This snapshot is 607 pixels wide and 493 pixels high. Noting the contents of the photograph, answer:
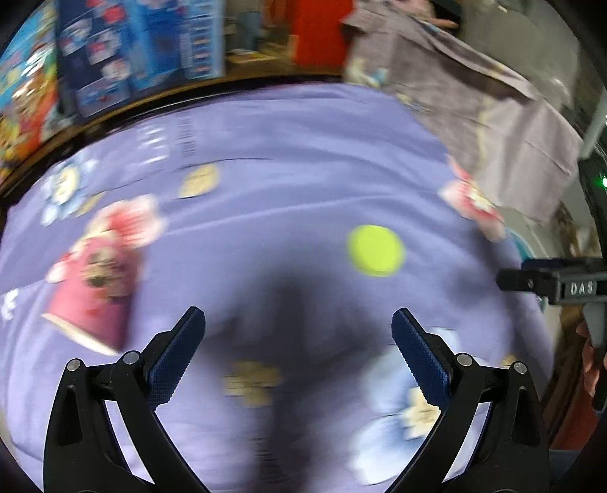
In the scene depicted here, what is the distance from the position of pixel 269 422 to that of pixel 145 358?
0.401 ft

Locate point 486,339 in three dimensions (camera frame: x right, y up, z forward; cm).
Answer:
(21.1, -10.4, 18.2)

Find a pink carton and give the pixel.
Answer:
[93, 294]

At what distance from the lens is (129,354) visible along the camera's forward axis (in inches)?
2.46

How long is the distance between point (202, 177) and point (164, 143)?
125 millimetres

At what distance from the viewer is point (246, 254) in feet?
0.702

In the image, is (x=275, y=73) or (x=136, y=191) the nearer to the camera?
(x=136, y=191)

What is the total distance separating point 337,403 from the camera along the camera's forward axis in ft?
0.492

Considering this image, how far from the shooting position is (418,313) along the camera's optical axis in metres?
0.198

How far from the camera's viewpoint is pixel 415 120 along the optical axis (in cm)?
36.0

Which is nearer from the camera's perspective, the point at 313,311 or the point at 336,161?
the point at 313,311

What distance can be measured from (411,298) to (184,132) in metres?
0.364

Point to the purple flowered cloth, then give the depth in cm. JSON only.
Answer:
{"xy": [285, 212], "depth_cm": 24.5}

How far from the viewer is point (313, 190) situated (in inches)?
10.51

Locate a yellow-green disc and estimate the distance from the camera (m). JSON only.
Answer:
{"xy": [376, 250], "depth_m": 0.223}

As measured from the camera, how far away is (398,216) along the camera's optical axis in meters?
0.262

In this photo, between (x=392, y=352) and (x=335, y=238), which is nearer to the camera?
(x=392, y=352)

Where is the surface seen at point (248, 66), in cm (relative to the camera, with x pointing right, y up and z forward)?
(-14.8, 54.4, 54.6)

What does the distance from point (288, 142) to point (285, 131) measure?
0.026m

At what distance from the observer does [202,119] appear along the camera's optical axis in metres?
0.298
